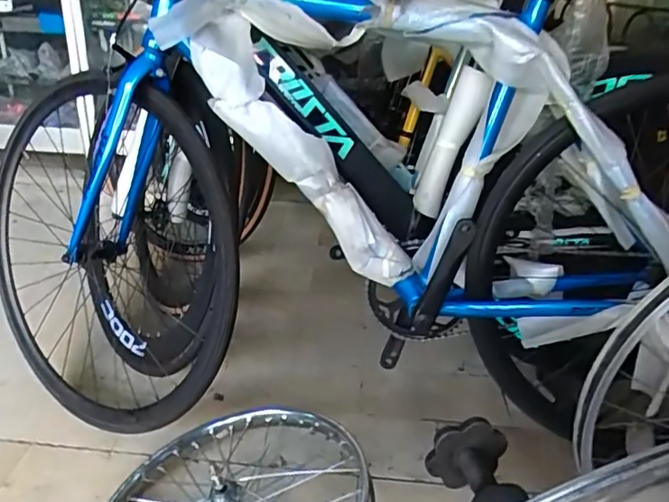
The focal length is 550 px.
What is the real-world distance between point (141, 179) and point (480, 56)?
0.646 m

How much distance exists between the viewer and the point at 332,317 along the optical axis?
1.472 meters

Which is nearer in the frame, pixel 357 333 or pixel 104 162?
pixel 104 162

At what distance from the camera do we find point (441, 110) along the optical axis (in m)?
1.208

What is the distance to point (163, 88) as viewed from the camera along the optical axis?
906 millimetres

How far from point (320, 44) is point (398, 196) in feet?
1.245

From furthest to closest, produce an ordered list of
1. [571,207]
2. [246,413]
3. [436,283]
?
[571,207] → [246,413] → [436,283]

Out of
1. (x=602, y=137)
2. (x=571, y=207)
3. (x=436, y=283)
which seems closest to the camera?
(x=602, y=137)

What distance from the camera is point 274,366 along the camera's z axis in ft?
4.067

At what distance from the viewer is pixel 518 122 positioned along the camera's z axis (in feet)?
2.730

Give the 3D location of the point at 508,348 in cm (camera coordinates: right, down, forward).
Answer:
(29.9, 16.6, 97.5)

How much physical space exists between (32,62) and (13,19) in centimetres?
19.8

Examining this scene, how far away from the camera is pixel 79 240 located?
969 millimetres

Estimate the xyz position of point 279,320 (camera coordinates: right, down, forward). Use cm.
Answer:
(-13.7, 17.2, 137.8)

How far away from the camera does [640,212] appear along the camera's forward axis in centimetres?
83.7

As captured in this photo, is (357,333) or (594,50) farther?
(357,333)

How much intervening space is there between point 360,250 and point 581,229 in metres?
0.450

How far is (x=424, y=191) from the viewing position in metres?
1.092

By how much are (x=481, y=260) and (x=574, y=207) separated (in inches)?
11.48

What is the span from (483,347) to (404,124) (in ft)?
2.972

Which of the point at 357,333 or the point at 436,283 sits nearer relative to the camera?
the point at 436,283

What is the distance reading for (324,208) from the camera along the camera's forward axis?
0.914 m

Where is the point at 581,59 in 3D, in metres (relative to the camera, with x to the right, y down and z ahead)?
(0.401, -0.311, 0.896)
